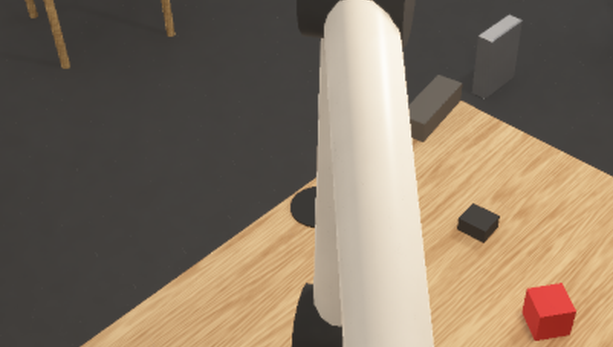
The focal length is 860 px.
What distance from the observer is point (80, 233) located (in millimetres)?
2359

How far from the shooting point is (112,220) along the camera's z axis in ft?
7.842

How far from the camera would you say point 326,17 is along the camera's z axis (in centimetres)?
76.3

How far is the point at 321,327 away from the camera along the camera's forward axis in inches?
36.96

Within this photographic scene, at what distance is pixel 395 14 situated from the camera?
0.745m

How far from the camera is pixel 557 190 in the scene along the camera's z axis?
4.631 feet

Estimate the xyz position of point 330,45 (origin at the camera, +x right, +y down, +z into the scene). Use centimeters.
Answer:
(2.2, -11.1, 74.5)

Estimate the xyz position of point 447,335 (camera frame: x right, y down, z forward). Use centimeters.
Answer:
(19.8, 22.7, 119.9)

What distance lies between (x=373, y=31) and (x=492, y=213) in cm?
67.8

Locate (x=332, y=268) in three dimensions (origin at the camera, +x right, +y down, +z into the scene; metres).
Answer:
(0.028, 0.099, 0.902)

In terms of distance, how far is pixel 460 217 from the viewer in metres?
1.335

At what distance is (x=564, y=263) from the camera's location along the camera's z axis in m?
1.290

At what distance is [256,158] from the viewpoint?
256.7 centimetres
